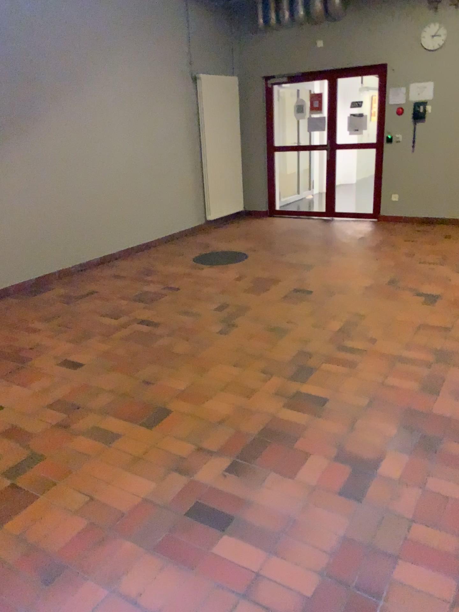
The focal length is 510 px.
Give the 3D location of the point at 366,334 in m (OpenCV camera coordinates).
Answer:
(1.00, 0.26, 3.68)

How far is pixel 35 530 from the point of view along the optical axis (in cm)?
202

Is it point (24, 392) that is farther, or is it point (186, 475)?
point (24, 392)

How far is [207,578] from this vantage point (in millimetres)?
1769

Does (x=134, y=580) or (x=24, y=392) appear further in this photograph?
(x=24, y=392)

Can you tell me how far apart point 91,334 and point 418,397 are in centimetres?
243

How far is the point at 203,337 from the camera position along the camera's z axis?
12.5ft

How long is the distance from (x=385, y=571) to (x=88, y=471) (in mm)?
1348

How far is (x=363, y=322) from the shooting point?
3.89 meters

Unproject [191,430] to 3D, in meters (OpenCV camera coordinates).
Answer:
(-0.19, 0.68, 2.64)

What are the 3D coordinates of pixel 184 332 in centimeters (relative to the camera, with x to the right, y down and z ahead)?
(-34, 25, 390)

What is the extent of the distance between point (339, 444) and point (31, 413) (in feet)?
5.61

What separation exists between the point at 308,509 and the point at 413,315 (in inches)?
91.8

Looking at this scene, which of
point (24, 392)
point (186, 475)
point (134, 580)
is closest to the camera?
point (134, 580)

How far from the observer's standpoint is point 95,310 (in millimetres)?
4461

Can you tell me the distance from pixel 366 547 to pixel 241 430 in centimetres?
91

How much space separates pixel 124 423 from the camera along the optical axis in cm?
273

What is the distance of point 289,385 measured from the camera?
3.06 metres

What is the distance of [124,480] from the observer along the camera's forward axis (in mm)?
2289

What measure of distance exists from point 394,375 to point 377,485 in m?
1.04

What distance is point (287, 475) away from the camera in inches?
89.2

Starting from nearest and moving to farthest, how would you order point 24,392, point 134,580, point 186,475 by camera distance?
point 134,580
point 186,475
point 24,392
